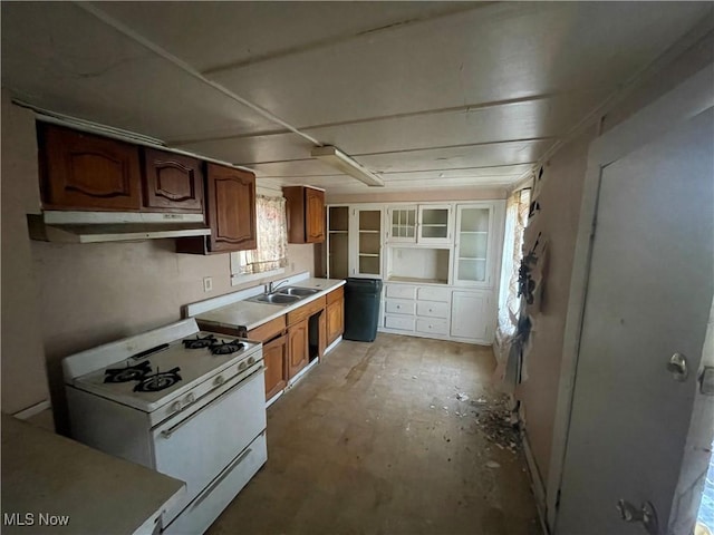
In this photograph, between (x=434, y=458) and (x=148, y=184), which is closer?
(x=148, y=184)

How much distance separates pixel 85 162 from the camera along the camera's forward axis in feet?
4.64

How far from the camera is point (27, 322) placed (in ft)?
3.94

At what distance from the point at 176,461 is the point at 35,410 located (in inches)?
24.6

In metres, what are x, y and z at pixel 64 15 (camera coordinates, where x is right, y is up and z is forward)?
(-0.67, 0.58, 0.66)

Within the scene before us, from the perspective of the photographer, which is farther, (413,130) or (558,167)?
(558,167)

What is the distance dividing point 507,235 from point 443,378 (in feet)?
6.11

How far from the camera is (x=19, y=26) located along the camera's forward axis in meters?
0.69

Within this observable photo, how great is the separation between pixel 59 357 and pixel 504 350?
3139 mm

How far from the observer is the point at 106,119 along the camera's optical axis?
1.36 m

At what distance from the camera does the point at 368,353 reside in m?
3.74

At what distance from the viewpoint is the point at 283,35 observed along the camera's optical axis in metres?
0.72

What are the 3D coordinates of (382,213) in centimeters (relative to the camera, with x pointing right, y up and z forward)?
(36, 79, 418)

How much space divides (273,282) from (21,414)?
2269mm

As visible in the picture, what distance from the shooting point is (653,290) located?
814 mm

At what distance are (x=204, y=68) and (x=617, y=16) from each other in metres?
1.07

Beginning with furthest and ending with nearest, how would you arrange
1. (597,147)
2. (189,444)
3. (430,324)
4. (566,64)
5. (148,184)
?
(430,324), (148,184), (189,444), (597,147), (566,64)

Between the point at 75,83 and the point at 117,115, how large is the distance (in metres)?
0.33

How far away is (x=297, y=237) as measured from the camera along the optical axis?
3.62 meters

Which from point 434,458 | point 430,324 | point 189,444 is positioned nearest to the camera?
point 189,444

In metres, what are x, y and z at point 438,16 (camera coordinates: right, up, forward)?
(0.18, 0.57, 0.65)

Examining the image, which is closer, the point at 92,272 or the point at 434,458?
the point at 92,272

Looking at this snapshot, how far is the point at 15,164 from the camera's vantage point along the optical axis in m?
1.15
